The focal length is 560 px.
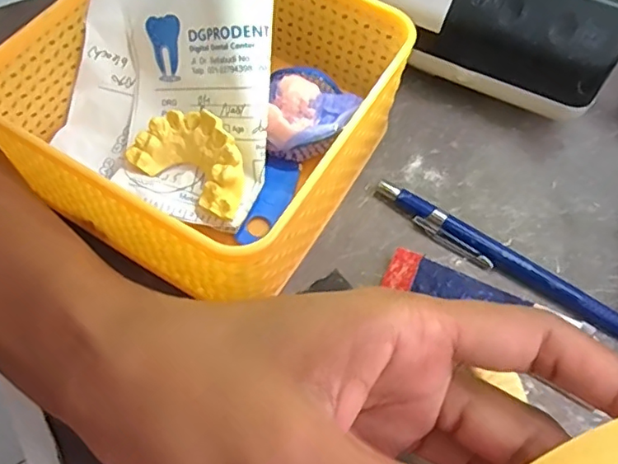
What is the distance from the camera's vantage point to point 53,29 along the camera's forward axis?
219 mm

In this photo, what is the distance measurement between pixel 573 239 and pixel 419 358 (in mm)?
138

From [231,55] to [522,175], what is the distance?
0.487ft

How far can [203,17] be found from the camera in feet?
0.737

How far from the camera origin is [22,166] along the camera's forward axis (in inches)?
8.57

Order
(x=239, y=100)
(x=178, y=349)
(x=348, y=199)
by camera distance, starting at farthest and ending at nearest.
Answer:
(x=348, y=199) > (x=239, y=100) > (x=178, y=349)

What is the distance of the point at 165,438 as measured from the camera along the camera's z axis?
136 mm

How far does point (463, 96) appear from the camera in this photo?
0.966 feet

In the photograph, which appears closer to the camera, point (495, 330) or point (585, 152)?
point (495, 330)

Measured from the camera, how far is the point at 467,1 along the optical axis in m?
0.247

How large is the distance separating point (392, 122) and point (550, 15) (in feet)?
0.272

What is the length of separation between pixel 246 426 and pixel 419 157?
0.577 ft

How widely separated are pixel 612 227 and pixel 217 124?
0.600 ft

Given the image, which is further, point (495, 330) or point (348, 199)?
point (348, 199)

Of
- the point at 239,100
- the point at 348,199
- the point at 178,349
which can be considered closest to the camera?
the point at 178,349

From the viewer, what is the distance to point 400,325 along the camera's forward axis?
154mm

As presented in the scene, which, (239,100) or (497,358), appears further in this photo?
(239,100)

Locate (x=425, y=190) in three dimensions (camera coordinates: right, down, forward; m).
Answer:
(0.053, -0.020, 0.263)

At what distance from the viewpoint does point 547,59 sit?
24.5 centimetres

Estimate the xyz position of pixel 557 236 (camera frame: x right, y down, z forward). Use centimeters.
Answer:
(11.0, 0.1, 25.8)

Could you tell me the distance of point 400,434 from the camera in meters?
0.174

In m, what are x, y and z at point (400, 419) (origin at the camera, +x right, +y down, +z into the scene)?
(0.026, 0.054, 0.171)

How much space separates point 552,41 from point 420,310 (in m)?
0.151
